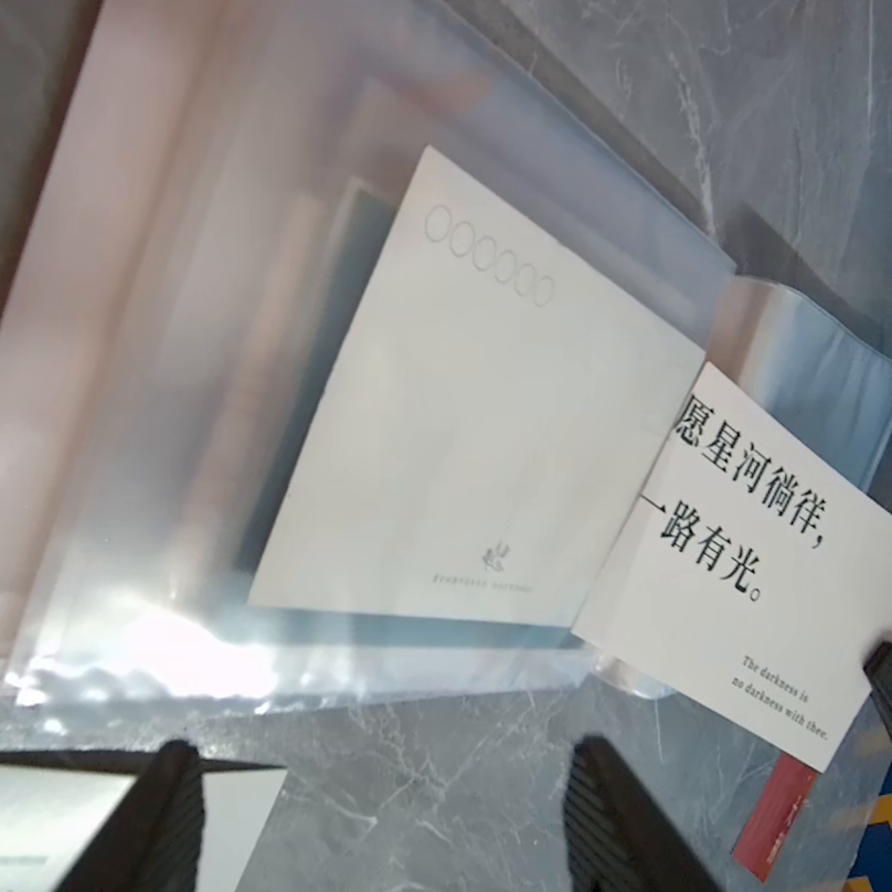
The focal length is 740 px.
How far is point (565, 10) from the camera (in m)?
0.190
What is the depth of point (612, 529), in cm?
22.4
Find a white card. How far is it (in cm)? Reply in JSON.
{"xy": [763, 574], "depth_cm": 26.5}
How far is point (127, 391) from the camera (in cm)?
13.9
